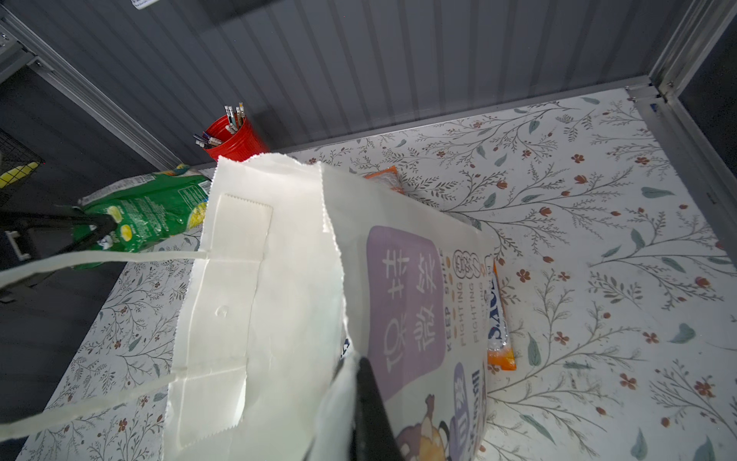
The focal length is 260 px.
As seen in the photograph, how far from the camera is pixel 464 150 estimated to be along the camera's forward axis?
0.496 metres

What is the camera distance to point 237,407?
0.545 feet

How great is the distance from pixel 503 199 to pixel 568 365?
227 millimetres

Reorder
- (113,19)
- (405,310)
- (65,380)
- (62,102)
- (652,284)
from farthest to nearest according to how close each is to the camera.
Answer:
(62,102) → (65,380) → (113,19) → (652,284) → (405,310)

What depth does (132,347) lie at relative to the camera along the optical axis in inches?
20.85

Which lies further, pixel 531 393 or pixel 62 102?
pixel 62 102

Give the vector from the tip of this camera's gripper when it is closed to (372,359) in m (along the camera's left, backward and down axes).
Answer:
(-0.007, 0.004, -0.006)

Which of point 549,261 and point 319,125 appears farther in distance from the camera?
point 319,125

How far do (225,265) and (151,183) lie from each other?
0.228 meters

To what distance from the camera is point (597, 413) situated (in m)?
0.272

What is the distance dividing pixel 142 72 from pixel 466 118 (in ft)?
2.398

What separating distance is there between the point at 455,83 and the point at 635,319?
1.479ft

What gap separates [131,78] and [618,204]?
0.979m

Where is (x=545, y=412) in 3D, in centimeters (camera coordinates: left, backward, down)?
(-21.1, -28.5, 19.4)

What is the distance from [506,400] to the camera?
0.301m

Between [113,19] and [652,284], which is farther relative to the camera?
[113,19]

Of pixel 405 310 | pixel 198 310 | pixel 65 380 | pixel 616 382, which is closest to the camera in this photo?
pixel 405 310

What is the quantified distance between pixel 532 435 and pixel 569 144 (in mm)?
405

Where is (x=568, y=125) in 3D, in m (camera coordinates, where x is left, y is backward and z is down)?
(-0.371, -0.447, -0.162)

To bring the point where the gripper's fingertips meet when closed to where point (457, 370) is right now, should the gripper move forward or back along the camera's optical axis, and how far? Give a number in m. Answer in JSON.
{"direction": "forward", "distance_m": 0.049}

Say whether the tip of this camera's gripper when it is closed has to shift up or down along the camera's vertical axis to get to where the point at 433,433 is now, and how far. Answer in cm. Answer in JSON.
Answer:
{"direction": "down", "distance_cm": 3.7}

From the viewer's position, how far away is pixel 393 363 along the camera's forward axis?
9.9 cm

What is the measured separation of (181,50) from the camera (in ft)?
1.776

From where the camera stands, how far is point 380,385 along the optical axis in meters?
0.091

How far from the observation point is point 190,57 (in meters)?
0.552

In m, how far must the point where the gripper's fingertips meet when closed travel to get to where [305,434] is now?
0.088

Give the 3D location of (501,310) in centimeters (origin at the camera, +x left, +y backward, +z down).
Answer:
(-18.2, -32.0, 9.9)
